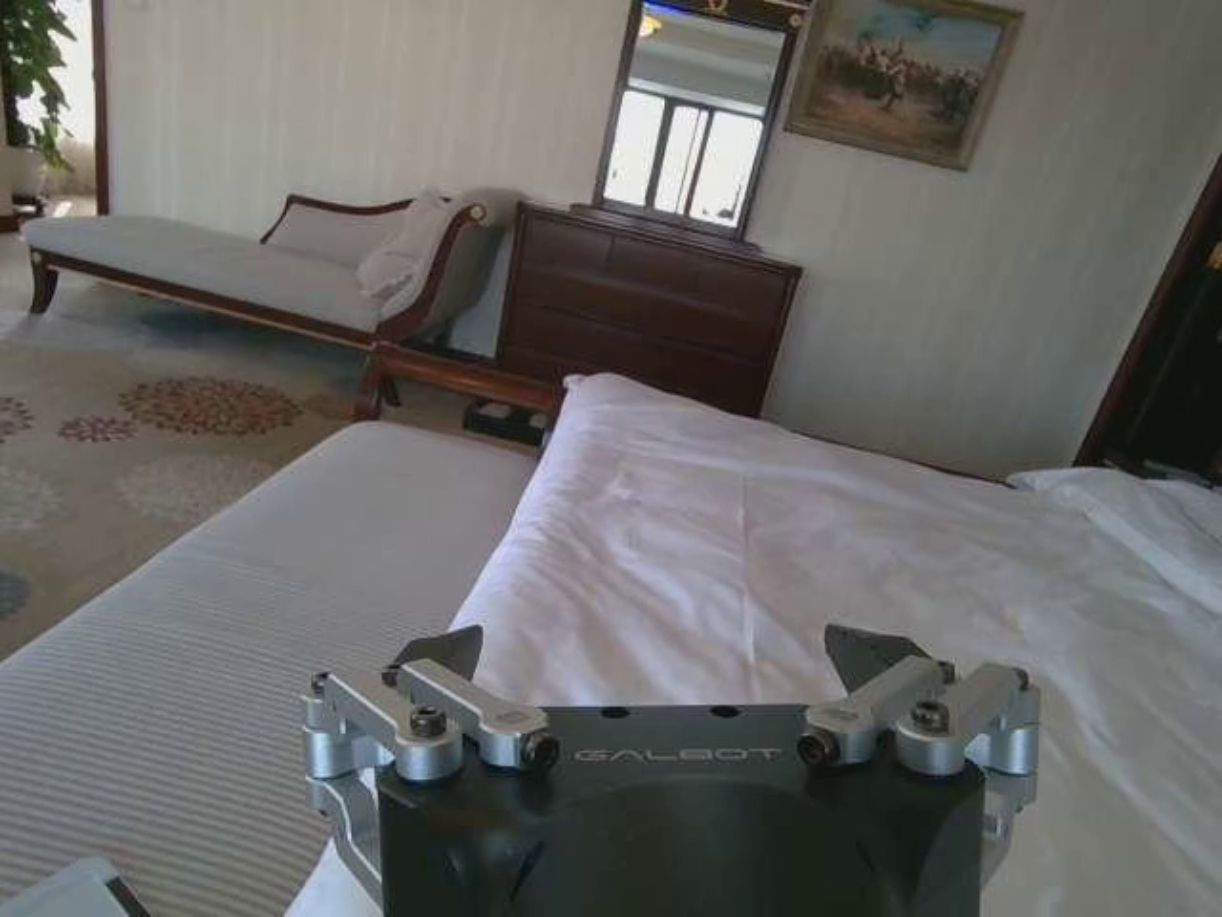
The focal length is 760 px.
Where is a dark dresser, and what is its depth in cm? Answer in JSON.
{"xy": [676, 310], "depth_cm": 307.6}
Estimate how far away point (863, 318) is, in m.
3.457
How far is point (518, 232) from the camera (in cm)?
303.2
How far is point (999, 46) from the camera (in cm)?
302.5
